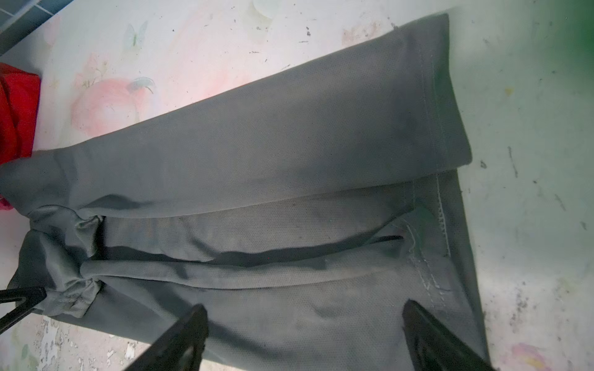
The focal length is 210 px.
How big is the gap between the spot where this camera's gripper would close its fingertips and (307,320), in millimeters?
73

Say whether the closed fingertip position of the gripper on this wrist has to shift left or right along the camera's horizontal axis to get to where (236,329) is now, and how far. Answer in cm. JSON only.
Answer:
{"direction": "left", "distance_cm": 5.3}

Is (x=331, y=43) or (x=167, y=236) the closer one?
(x=331, y=43)

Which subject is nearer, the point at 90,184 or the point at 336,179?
the point at 336,179

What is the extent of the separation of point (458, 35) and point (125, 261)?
358 mm

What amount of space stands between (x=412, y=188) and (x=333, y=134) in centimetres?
7.0

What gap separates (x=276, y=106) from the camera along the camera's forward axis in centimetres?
18.9

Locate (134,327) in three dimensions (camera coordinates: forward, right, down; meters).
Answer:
(0.229, -0.184, 0.137)

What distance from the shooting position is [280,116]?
0.615ft

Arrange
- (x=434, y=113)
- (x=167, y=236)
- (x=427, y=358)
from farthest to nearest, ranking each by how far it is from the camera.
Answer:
1. (x=167, y=236)
2. (x=434, y=113)
3. (x=427, y=358)

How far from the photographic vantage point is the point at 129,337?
233mm

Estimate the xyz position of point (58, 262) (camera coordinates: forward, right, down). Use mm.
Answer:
(245, -285, 76)

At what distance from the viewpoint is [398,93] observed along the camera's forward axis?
6.04 inches

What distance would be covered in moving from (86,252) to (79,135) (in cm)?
16.5

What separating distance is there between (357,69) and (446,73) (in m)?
0.06

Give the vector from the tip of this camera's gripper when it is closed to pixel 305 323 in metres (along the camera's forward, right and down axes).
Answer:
(0.063, 0.004, 0.041)

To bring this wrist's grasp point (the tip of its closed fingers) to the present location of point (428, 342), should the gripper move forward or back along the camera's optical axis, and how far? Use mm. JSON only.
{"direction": "back", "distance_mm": 21}

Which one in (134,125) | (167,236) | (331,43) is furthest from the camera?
(134,125)

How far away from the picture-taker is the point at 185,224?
0.701ft

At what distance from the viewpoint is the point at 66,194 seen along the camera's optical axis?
0.29m

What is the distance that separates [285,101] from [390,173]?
0.355 feet

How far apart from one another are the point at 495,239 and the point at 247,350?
0.19 m

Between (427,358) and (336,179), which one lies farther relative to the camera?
(336,179)

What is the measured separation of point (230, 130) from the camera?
0.664ft

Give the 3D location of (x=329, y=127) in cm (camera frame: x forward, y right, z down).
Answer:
(17.2, 2.3, -5.1)

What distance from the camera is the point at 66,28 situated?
13.08 inches

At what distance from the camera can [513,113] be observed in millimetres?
133
